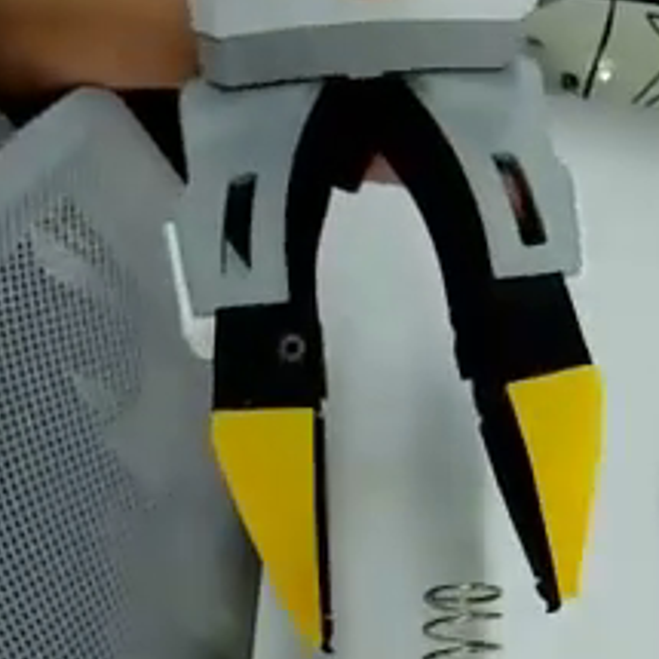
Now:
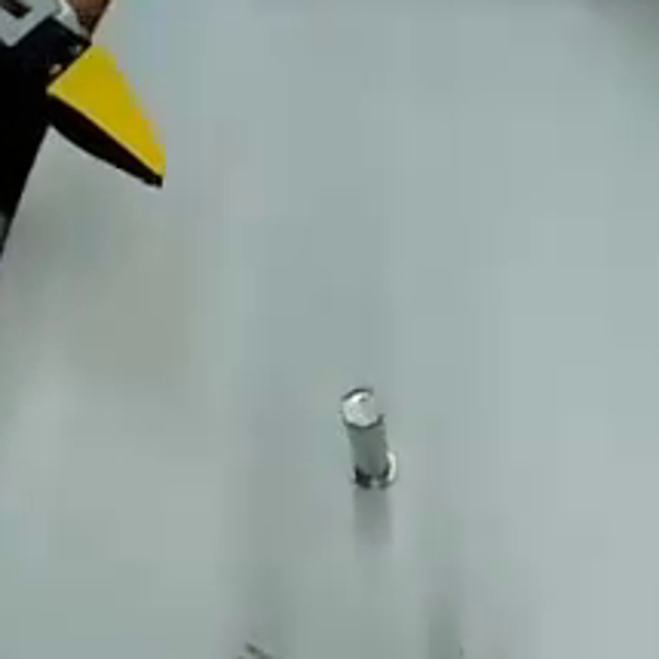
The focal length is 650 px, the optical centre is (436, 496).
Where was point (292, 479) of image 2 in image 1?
[627, 580]
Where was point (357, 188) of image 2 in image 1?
[632, 345]
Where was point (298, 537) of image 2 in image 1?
[638, 627]
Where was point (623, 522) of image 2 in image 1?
out of view
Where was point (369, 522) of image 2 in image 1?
out of view
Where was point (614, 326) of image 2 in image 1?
out of view
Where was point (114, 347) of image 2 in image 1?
[446, 459]
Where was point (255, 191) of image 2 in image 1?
hidden
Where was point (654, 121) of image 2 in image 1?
out of view
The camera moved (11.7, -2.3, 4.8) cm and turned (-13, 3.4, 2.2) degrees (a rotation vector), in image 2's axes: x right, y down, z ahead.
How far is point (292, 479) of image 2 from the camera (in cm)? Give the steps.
Match in image 1: (627, 580)
Lens distortion: too large to triangulate
Depth ≈ 22.6 cm
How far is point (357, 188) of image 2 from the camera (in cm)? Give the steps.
Match in image 1: (632, 345)
Lens distortion: too large to triangulate
Depth ≈ 26.3 cm
